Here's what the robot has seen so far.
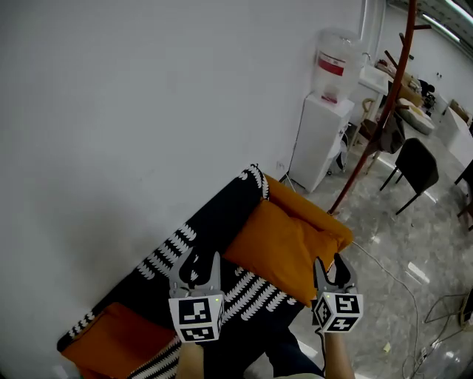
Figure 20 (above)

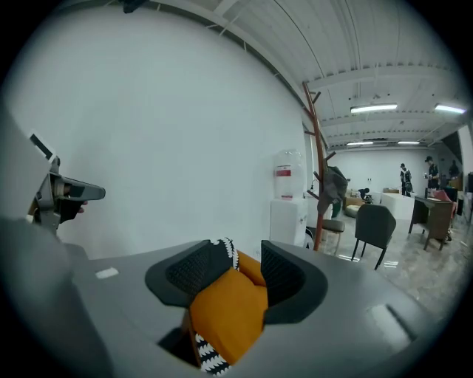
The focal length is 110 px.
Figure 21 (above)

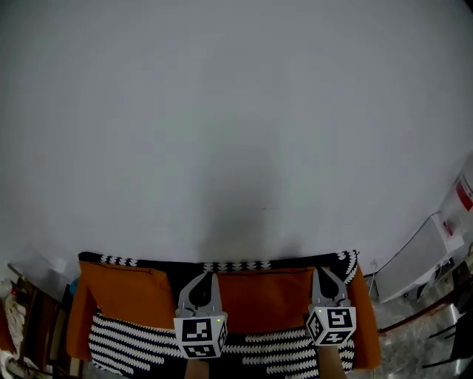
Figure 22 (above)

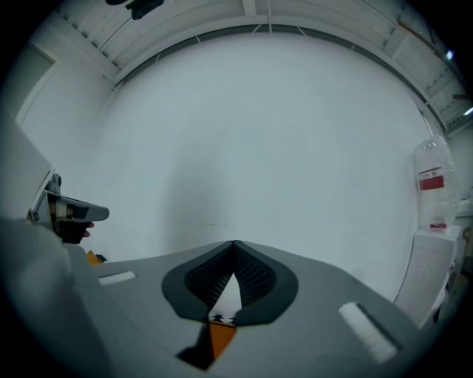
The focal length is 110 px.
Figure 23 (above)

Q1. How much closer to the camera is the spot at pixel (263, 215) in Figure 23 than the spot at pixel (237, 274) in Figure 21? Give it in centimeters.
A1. 25.2 cm

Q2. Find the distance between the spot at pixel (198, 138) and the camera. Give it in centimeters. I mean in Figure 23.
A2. about 35.6 cm

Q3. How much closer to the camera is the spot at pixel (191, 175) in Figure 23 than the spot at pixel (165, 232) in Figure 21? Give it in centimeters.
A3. 15.9 cm

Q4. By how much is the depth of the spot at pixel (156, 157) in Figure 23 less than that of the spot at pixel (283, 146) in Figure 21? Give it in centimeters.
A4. 92.1 cm

